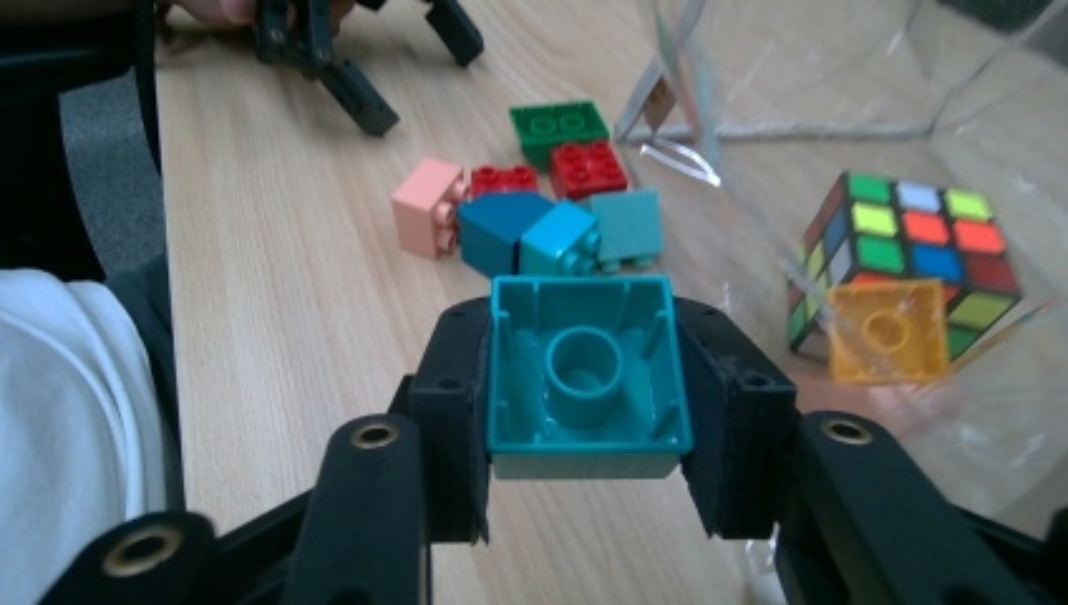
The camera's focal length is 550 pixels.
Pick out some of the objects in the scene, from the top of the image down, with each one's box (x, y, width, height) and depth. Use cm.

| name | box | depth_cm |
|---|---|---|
| clear plastic container | [615, 0, 453, 534] | 34.2 |
| red toy brick | [549, 141, 78, 61] | 26.8 |
| orange toy brick | [390, 159, 76, 101] | 23.1 |
| pink toy brick | [469, 166, 70, 33] | 25.9 |
| Rubik's cube | [788, 171, 235, 187] | 20.1 |
| blue toy brick | [458, 192, 94, 85] | 22.7 |
| blue toy brick | [486, 277, 207, 202] | 11.7 |
| orange toy brick | [829, 280, 121, 103] | 18.3 |

